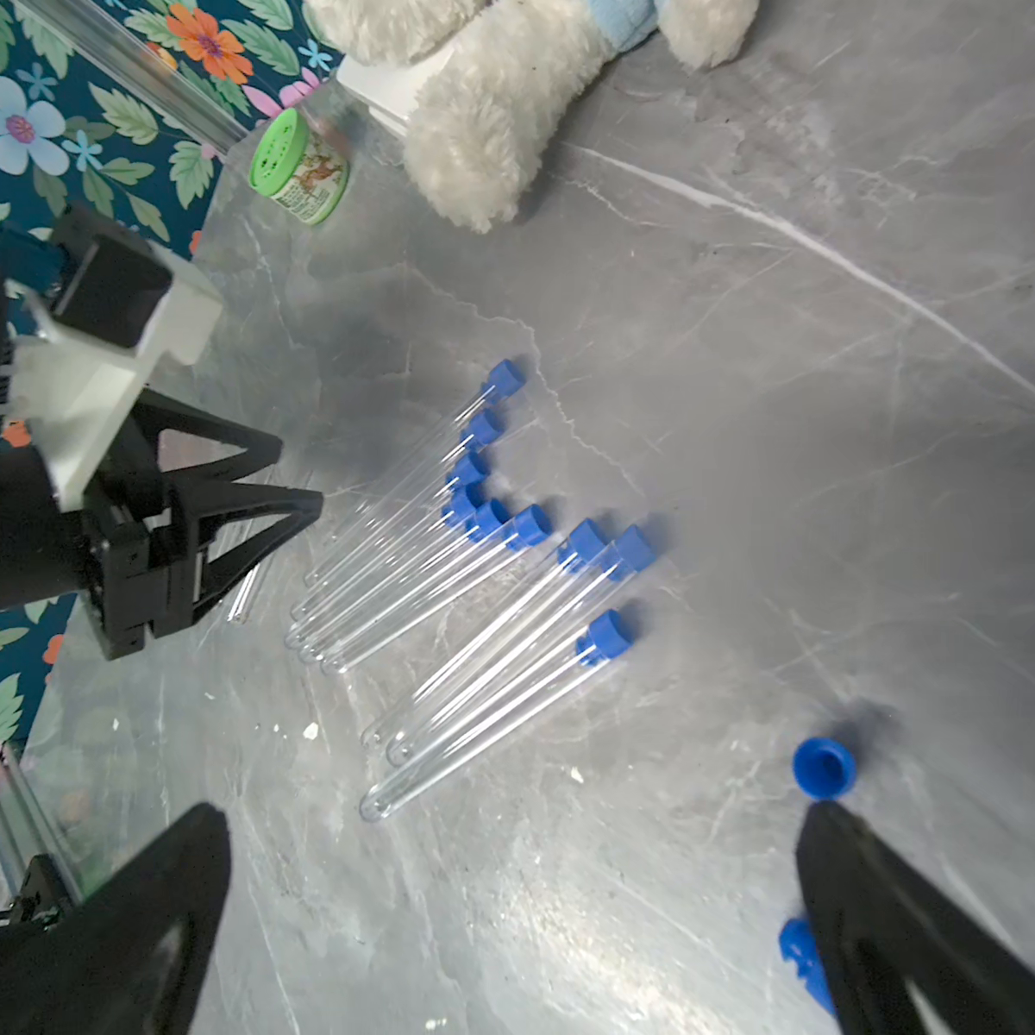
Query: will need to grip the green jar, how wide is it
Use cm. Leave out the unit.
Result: 7.5
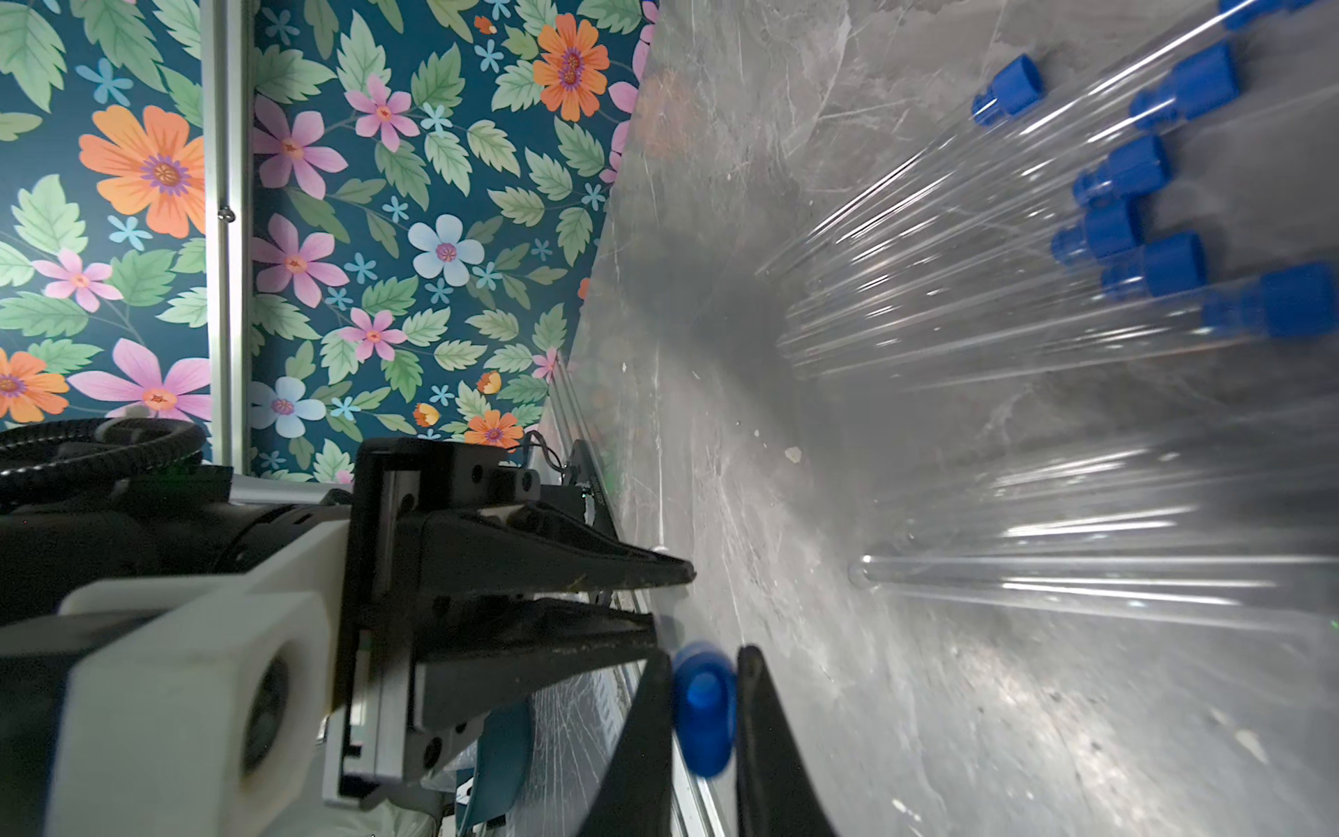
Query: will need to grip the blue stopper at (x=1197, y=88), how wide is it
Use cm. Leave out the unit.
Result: 1.4
